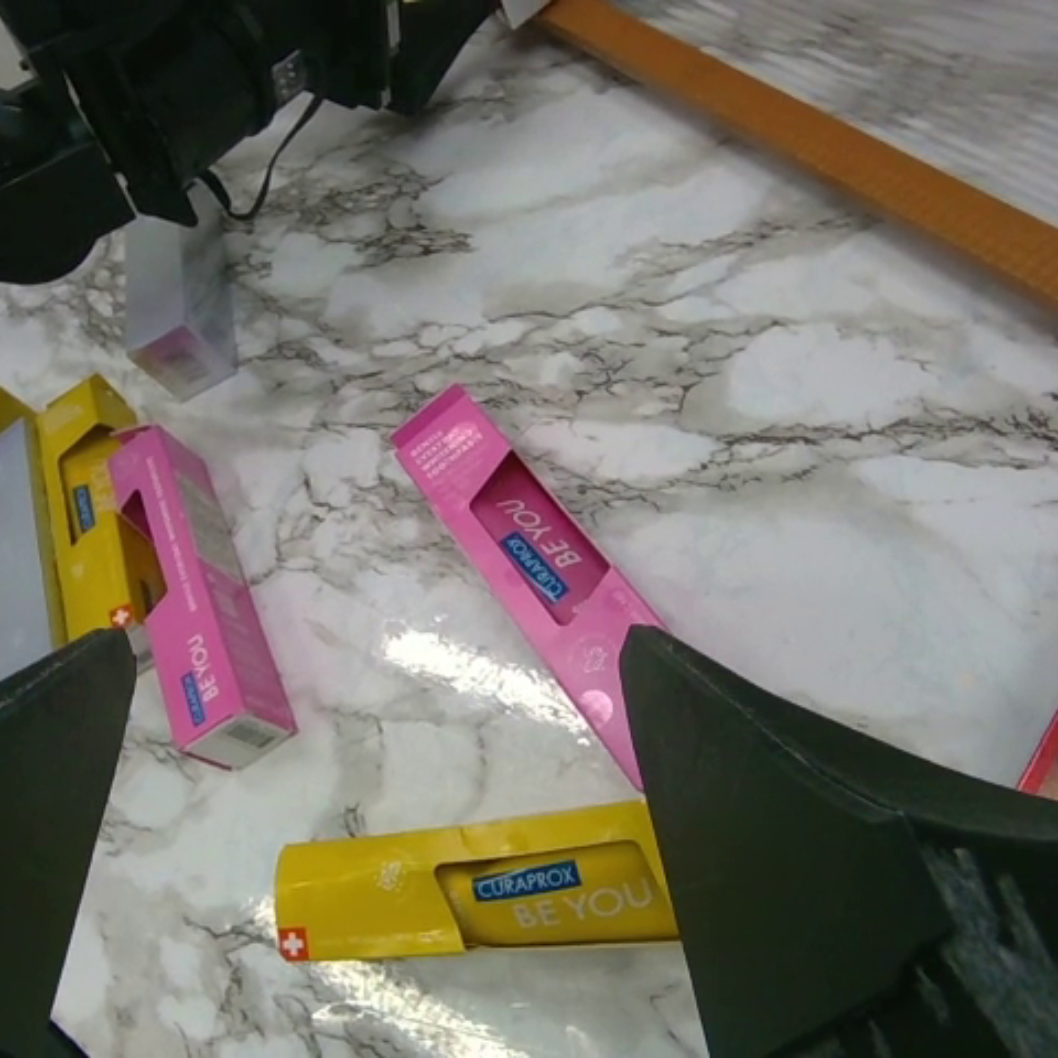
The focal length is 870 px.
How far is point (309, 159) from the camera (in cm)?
50.1
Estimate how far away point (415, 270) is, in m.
0.421
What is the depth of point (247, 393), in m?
0.439
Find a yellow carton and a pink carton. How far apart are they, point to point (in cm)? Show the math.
Yellow carton: at (560, 880), depth ≈ 24.6 cm
Pink carton: at (574, 605), depth ≈ 27.8 cm
Offset in the image plane ≈ 7.7 cm
Depth offset = 27.8 - 24.6 = 3.2 cm
Distance = √(offset in the image plane² + depth offset²) = √(7.7² + 3.2²) = 8.3 cm
